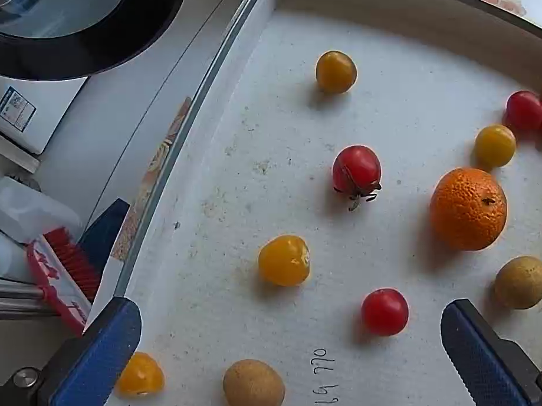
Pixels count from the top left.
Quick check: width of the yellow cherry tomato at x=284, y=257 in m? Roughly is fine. 0.02
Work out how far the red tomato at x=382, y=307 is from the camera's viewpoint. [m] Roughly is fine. 0.14
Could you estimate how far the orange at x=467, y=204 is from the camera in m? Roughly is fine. 0.14
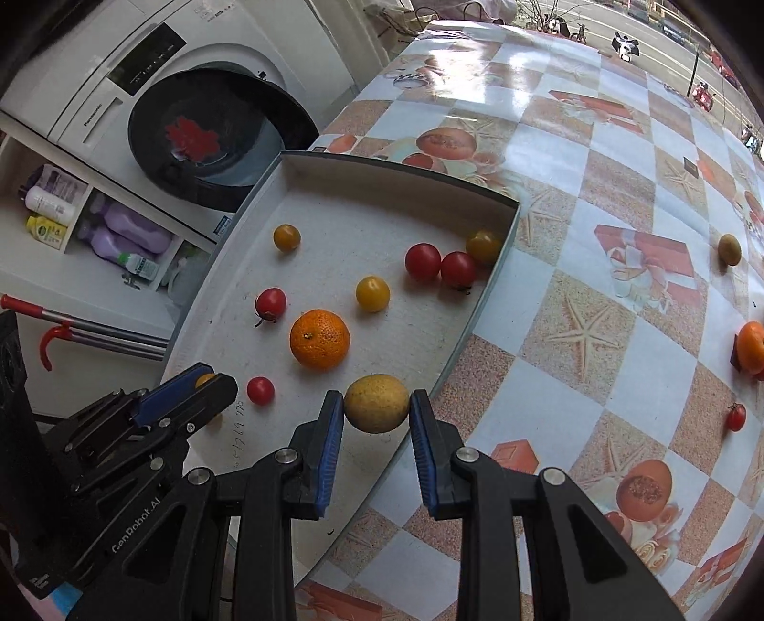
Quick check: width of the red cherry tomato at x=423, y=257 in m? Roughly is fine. 0.02
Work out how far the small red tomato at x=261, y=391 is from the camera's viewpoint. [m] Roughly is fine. 0.19
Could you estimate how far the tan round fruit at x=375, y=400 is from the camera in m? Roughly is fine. 0.11
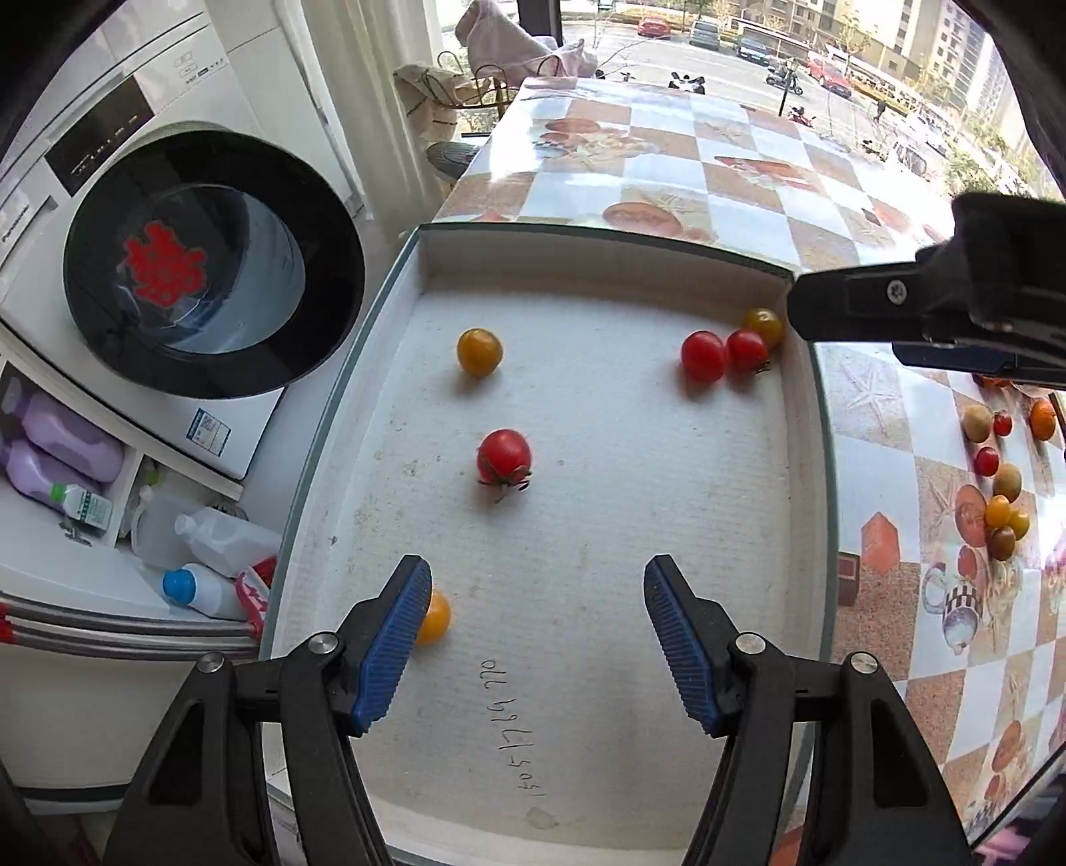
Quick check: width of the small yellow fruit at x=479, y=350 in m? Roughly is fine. 0.02
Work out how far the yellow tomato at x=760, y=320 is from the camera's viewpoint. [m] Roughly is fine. 0.18
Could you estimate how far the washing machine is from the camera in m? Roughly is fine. 0.54
